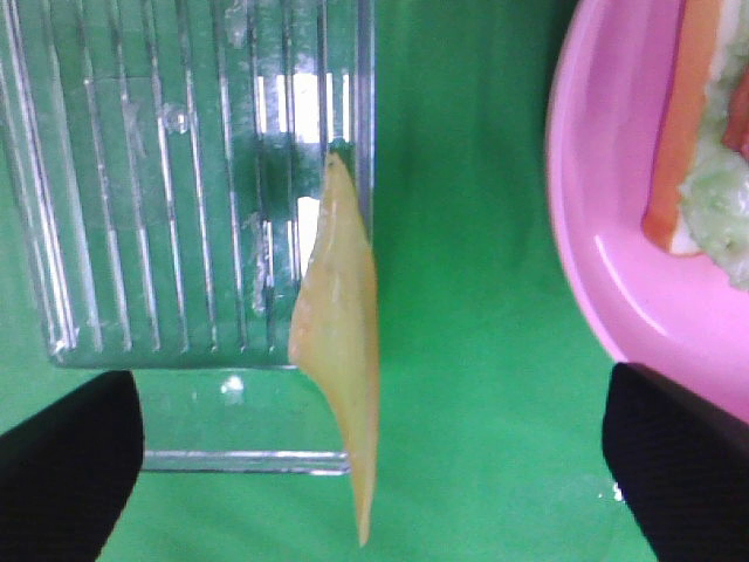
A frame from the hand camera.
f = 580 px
Query: Along the line the hand is pointing, how far ahead of the fingertips does the plate located at (667, 313) lie?
Result: 3.1 inches
Query: If I wanted my jaws lined up with the plate located at (667, 313), how far would I slide sideways?
Result: right: 4.1 inches
